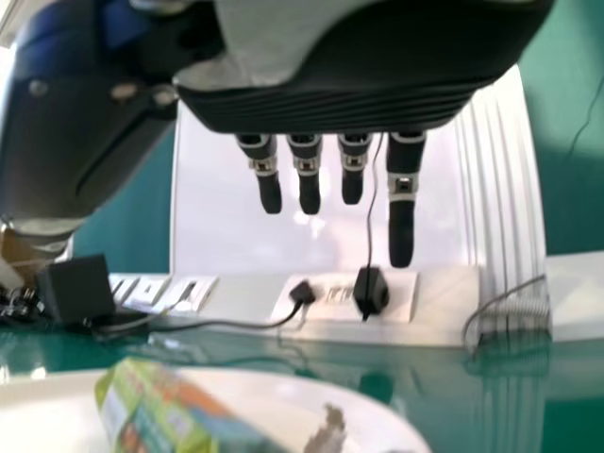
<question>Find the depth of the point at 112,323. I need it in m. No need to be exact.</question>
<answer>Approximately 0.58 meters.</answer>
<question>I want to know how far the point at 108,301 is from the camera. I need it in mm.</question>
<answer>579 millimeters.</answer>
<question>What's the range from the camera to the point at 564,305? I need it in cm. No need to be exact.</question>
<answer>Depth: 37 centimeters.</answer>
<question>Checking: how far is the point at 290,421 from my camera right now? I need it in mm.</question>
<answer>It's 214 millimeters away.</answer>
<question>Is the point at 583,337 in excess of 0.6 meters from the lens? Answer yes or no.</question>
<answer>no</answer>
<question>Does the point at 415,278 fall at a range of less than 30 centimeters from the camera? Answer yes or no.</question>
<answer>no</answer>
